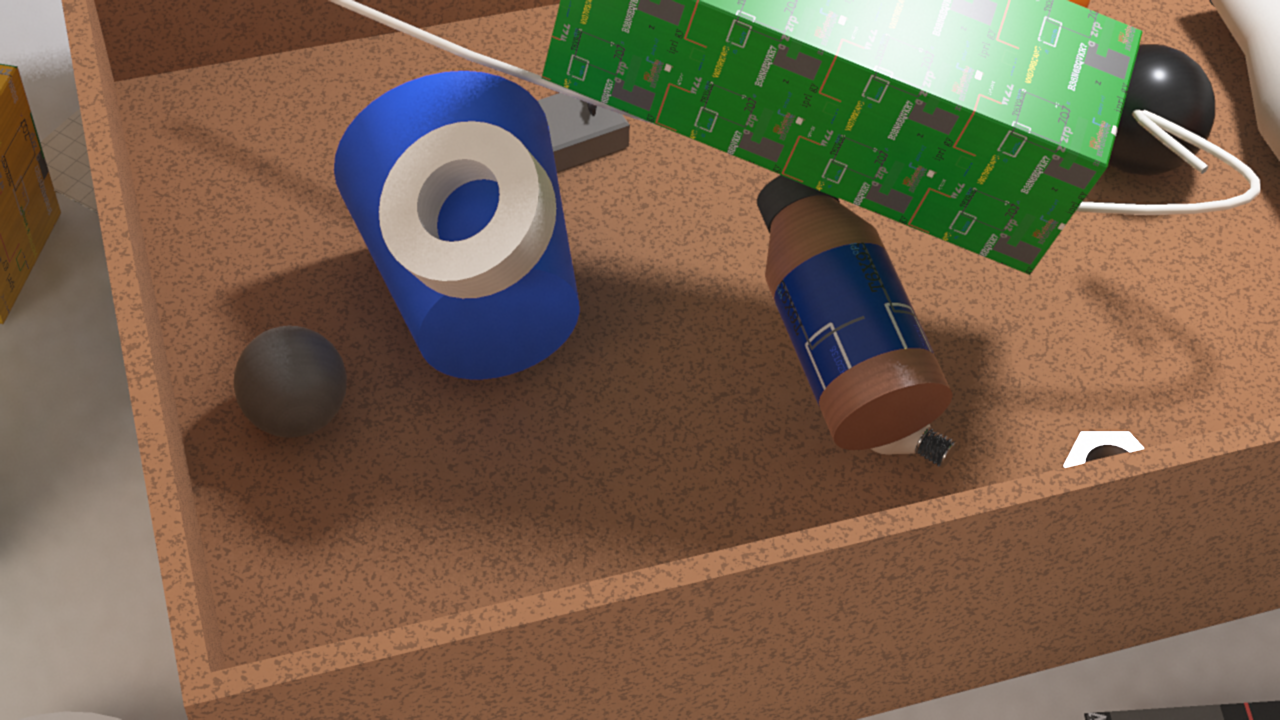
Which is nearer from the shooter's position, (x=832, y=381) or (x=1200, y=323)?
(x=832, y=381)

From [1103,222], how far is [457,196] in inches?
11.47

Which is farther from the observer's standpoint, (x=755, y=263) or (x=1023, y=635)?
(x=755, y=263)

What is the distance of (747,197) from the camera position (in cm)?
83.5

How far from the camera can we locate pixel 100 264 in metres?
0.80

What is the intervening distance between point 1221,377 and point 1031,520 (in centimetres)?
21.2

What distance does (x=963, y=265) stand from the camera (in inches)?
32.07

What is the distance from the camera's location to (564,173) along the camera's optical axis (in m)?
0.84

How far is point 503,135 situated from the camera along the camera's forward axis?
695 millimetres

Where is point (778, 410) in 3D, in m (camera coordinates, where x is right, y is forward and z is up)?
(0.055, 0.763, -0.020)

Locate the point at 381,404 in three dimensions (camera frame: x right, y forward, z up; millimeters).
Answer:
(-102, 759, -18)

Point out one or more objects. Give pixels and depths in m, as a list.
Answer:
- bottle [849, 319]: 0.700 m
- ball [290, 381]: 0.717 m

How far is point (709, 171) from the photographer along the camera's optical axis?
0.84 meters

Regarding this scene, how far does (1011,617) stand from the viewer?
656 millimetres

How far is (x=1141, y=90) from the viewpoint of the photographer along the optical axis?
81.0 cm

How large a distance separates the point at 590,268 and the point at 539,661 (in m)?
0.26

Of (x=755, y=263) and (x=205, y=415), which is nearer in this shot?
(x=205, y=415)

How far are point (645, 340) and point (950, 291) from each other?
0.13 metres
